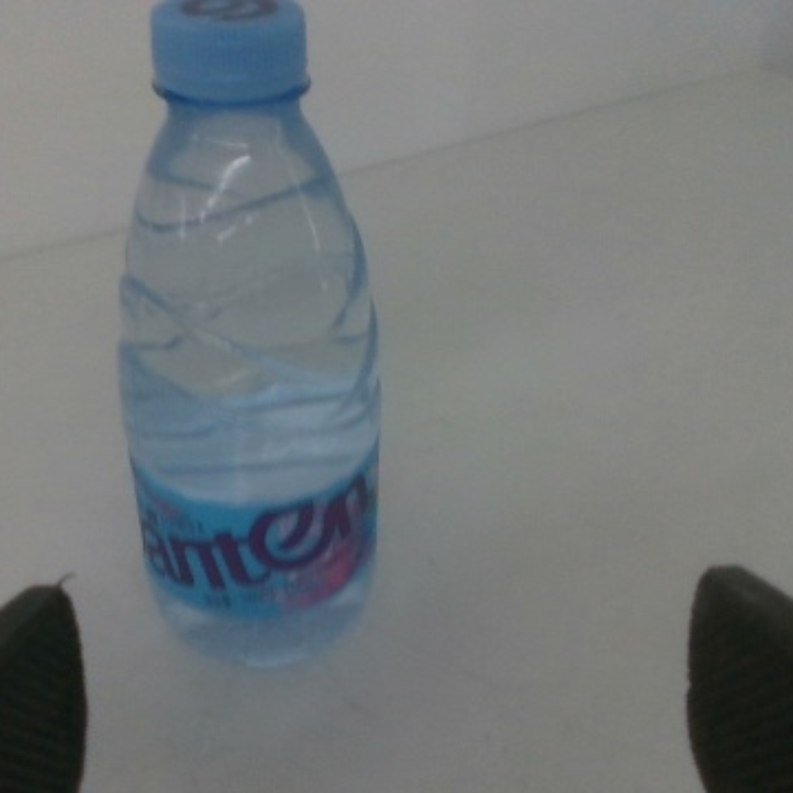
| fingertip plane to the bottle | 104mm. |
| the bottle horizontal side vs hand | Left. |
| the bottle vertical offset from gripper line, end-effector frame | Up by 5mm. |
